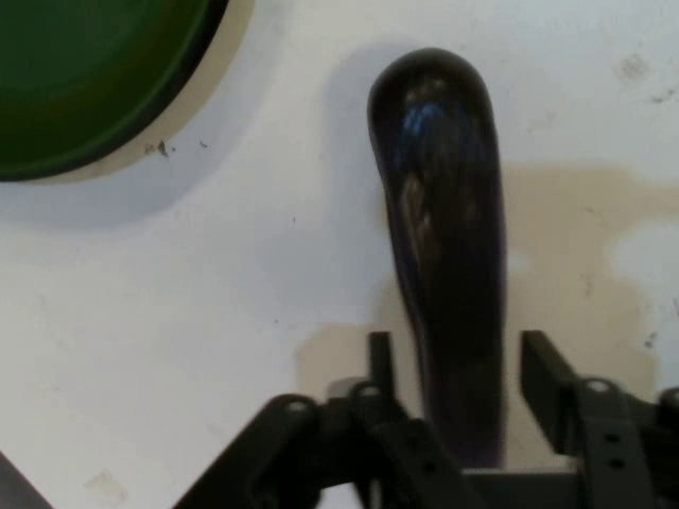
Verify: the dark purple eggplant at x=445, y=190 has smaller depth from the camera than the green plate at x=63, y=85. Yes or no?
Yes
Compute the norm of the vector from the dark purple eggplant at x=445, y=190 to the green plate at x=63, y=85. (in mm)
166 millimetres
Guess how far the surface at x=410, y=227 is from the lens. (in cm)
21.1 centimetres
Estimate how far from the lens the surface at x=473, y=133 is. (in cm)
20.0 centimetres
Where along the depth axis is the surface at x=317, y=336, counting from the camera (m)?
0.281 metres
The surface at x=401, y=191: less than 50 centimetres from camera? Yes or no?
Yes
